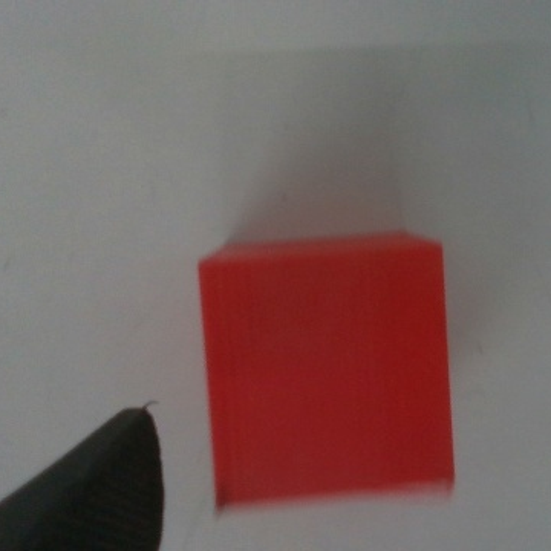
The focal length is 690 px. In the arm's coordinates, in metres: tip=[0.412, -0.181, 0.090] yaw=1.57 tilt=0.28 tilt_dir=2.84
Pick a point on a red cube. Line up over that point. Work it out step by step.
Red cube: pixel (326, 331)
Where the gripper would land: (362, 397)
Error right in the image ≈ -0.007 m
Error up in the image ≈ 0.014 m
Image right, in the arm's axes = (cos(yaw), sin(yaw)) = (cos(1.57), sin(1.57)) = (0.001, 1.000)
Image up, in the arm's axes = (-sin(yaw), cos(yaw)) = (-1.000, 0.001)
Move = error right * image right + error up * image up = -0.007 * (0.001, 1.000) + 0.014 * (-1.000, 0.001) = (-0.014, -0.007) m
New position = tip + move = (0.412, -0.181) + (-0.014, -0.007) = (0.398, -0.188) m
Distance to move = sqrt((-0.014)^2 + (-0.007)^2) = 0.016 m
Lined up to begin with (within 0.02 m)? 0.016 < 0.02, so yes
